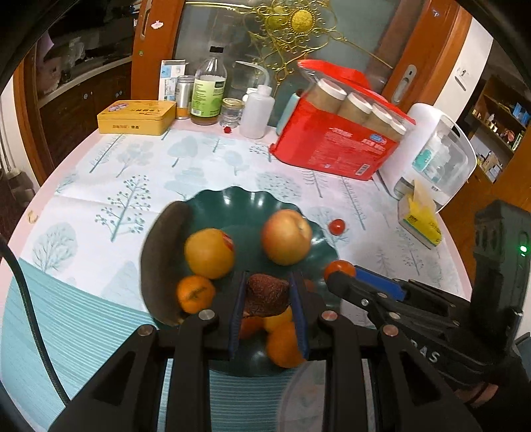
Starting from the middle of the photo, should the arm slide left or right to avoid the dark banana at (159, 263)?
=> Right.
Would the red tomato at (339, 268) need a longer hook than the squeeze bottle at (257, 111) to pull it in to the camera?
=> No.
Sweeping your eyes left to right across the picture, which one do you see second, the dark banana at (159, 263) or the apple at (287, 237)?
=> The apple.
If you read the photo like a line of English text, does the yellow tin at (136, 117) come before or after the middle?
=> Before.
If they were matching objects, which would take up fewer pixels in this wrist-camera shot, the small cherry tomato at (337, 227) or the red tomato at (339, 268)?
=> The small cherry tomato.
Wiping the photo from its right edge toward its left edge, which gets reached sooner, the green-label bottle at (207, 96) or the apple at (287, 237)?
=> The apple.
